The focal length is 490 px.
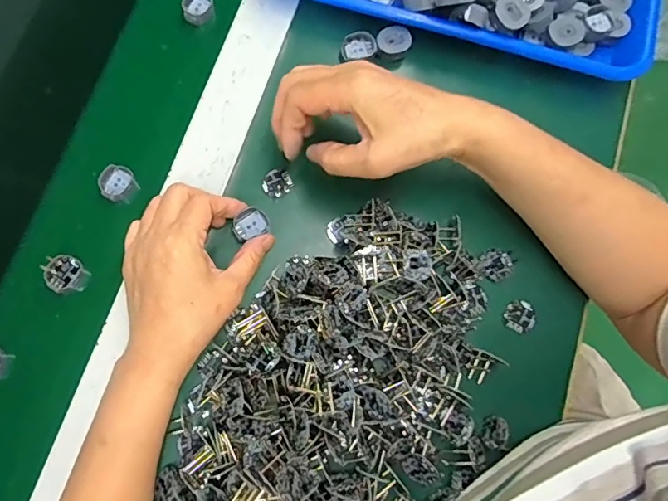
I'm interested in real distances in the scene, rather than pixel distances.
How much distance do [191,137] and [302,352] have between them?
0.201 metres

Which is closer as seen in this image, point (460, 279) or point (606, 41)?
point (460, 279)

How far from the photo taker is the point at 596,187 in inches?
13.84

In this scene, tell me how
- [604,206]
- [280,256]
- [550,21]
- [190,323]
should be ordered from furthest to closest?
[550,21]
[280,256]
[604,206]
[190,323]

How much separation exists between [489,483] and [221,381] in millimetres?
188

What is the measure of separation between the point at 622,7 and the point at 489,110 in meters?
0.207

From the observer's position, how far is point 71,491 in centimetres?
28.8

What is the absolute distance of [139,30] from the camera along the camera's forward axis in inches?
16.81

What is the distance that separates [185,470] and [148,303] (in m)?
0.116

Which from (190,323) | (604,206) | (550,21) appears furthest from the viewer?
(550,21)

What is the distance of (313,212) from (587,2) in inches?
11.65

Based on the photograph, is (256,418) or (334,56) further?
(334,56)

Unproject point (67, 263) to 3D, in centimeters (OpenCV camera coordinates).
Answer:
(-21.3, 1.0, 36.4)

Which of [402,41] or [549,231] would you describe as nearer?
[549,231]

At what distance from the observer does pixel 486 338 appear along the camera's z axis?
0.392 meters

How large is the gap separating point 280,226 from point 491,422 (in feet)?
0.699

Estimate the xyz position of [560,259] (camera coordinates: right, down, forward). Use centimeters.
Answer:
(16.6, 0.6, 39.6)

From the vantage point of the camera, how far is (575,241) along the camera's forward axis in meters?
0.375

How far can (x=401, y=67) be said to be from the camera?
0.438 meters

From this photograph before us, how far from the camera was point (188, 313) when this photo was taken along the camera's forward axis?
314 millimetres

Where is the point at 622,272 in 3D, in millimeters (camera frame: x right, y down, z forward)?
(198, 15, 374)

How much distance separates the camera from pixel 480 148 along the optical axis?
33.9 cm

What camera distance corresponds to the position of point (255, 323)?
13.65 inches
